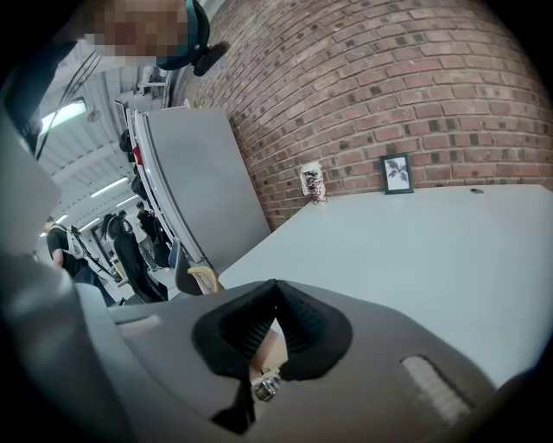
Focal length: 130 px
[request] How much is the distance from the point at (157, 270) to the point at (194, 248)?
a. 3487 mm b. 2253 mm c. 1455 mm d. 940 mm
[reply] a. 3487 mm
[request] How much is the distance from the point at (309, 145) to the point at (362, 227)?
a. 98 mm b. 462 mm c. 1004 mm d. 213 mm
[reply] b. 462 mm
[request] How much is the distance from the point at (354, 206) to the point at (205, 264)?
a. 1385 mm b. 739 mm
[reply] b. 739 mm
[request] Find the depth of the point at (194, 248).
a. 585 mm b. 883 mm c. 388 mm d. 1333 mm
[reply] a. 585 mm
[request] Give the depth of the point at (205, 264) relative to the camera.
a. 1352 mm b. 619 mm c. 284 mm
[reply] b. 619 mm
